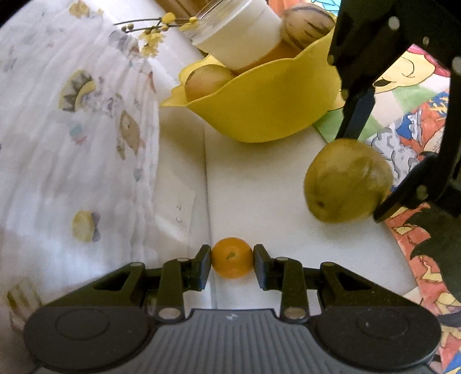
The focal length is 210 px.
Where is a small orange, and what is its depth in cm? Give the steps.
Pixel: (231, 255)
Edges: (231, 237), (231, 278)
Size in the image = 278 - 237 = 41 px
Physical size ≈ 3.0 cm
Distance = focal length · physical size / size in the image = 210 · 3.0 / 41 = 15.4 cm
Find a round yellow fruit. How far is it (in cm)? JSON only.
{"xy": [348, 179], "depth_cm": 10.0}
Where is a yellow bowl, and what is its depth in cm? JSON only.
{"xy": [279, 97], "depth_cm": 15.5}
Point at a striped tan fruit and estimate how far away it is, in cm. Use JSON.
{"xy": [298, 33], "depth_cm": 12.3}
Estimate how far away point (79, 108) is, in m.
0.09
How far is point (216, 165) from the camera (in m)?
0.26
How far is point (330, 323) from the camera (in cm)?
4.9
